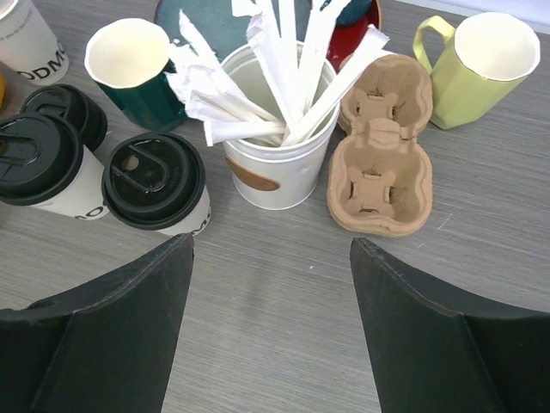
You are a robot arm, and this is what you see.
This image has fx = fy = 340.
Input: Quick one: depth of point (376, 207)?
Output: roughly 37.3 centimetres
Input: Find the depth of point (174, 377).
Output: roughly 34.2 centimetres
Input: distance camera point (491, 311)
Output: roughly 6.9 centimetres
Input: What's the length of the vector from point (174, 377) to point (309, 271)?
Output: roughly 17.7 centimetres
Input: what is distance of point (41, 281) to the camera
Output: roughly 37.1 centimetres
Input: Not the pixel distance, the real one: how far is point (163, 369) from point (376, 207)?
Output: roughly 30.4 centimetres
